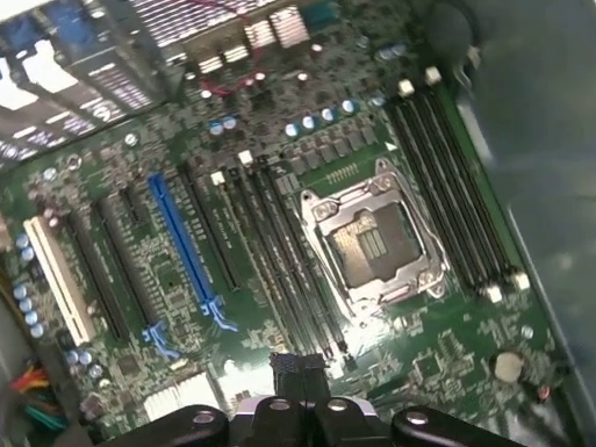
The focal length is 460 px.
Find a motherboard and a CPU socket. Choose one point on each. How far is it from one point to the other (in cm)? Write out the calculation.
Motherboard: at (307, 209), depth ≈ 31.1 cm
CPU socket: at (368, 232), depth ≈ 31.3 cm
Difference in the image plane ≈ 4.5 cm
Depth difference = 31.3 - 31.1 = 0.2 cm
Total distance = √(difference in the image plane² + depth difference²) = √(4.5² + 0.2²) = 4.5 cm
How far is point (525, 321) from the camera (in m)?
0.32
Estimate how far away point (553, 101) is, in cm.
22.6
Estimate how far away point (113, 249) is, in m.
0.30
